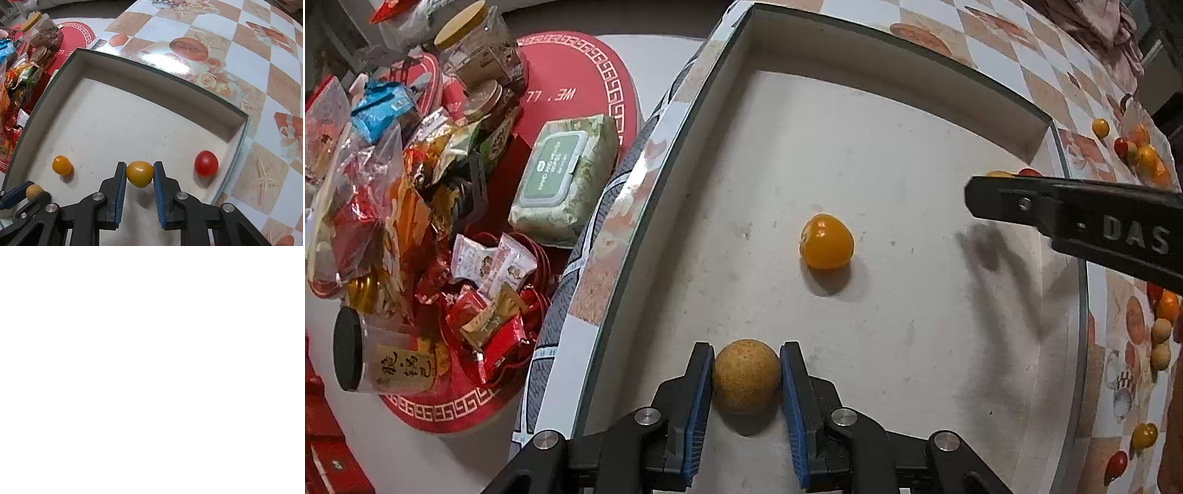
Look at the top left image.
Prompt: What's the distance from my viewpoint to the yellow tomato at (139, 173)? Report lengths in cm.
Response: 10.7cm.

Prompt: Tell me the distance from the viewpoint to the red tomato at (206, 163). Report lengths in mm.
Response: 123mm.

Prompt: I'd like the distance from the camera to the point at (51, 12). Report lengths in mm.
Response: 1346mm.

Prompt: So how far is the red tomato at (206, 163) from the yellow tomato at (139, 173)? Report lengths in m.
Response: 0.057m.

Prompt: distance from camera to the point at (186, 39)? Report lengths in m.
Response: 0.189m.

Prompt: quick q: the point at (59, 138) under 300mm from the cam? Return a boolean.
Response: True

